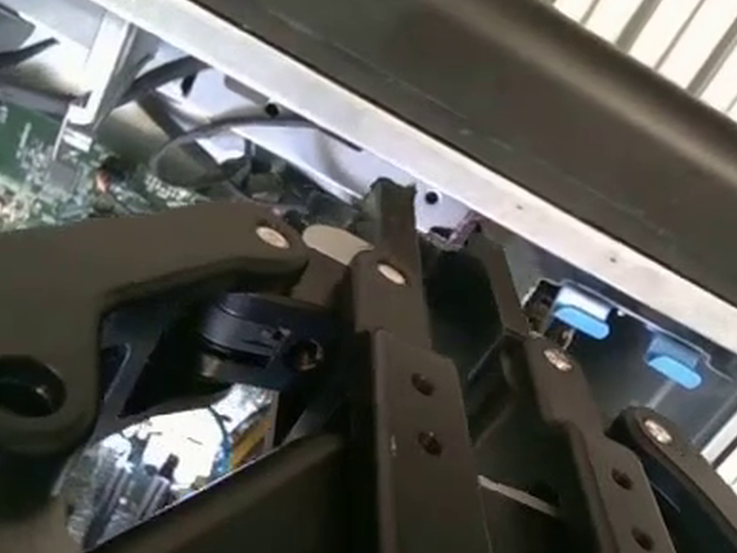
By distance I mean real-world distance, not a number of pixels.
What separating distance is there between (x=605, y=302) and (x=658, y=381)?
6.2 cm

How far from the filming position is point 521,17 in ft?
0.558

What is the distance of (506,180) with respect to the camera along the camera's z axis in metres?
0.181

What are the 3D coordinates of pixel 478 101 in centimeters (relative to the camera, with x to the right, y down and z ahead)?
(2.6, -4.1, 17.3)

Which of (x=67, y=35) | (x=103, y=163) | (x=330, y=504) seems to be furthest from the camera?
(x=103, y=163)

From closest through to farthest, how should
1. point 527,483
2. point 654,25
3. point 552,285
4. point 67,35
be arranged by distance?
point 527,483
point 552,285
point 67,35
point 654,25

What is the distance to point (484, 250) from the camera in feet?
0.505

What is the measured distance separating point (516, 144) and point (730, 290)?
6.8 centimetres

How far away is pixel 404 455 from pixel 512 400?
4.1cm

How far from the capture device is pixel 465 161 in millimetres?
180

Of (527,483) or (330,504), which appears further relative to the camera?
(527,483)

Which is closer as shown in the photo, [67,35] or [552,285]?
[552,285]

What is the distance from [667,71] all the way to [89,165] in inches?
10.37

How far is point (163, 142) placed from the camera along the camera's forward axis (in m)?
0.351

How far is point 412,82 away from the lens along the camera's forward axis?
17.3 centimetres

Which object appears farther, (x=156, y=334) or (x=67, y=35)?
(x=67, y=35)

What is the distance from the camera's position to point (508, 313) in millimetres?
134

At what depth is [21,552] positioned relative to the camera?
6.6 cm

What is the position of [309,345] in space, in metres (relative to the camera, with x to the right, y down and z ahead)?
(-0.009, 0.010, 0.112)

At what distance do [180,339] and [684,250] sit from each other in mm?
132

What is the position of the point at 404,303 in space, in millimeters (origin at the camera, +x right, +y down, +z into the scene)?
(5, 4, 111)

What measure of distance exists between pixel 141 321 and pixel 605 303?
0.149 metres

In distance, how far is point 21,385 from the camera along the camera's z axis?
0.238 feet
